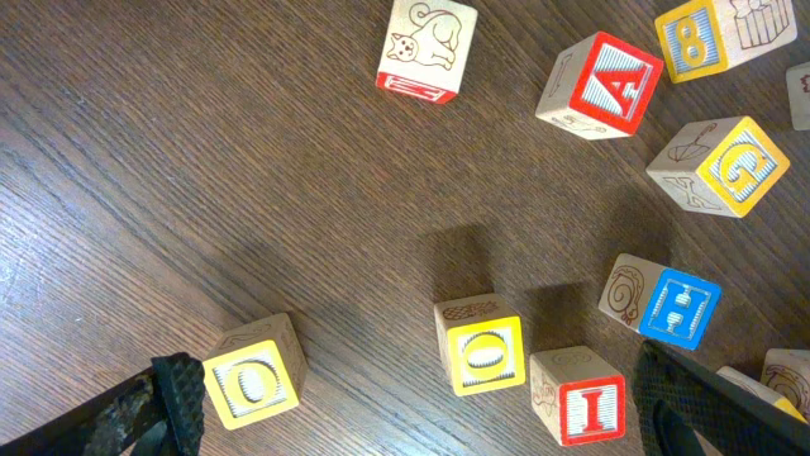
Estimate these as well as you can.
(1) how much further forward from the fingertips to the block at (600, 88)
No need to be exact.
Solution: Approximately 95 millimetres
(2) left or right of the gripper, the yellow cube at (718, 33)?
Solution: Right
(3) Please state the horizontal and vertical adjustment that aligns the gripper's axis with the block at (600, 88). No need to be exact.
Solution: Right 76 millimetres; up 52 millimetres
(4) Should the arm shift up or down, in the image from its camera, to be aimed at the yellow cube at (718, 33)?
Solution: Up
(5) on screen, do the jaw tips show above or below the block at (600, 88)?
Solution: Below
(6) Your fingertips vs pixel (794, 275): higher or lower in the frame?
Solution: Lower
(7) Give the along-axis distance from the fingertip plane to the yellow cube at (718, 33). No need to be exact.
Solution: Approximately 109 millimetres
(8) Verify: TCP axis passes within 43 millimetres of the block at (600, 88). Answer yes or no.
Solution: No
